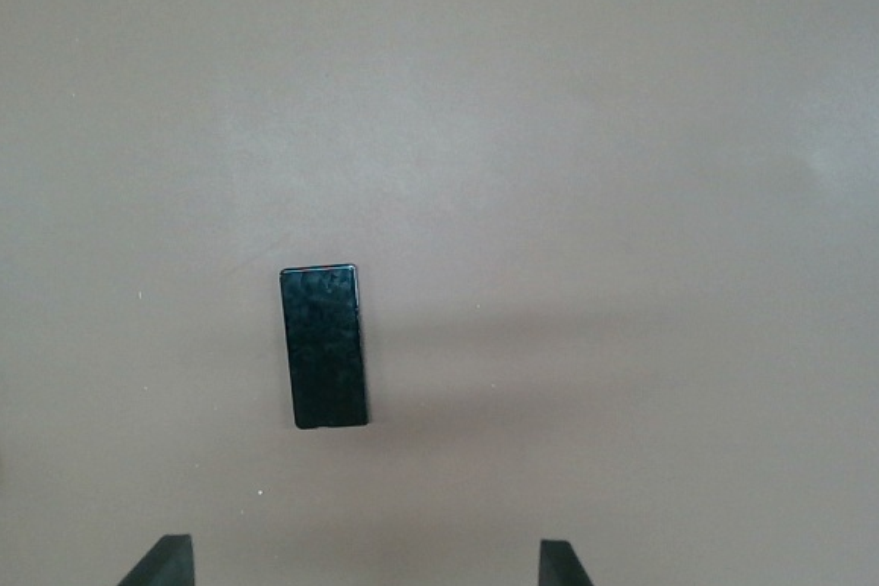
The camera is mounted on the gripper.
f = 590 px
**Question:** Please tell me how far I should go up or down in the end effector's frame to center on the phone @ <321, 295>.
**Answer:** 0.055 m up

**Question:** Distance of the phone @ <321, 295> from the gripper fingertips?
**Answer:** 0.413 m

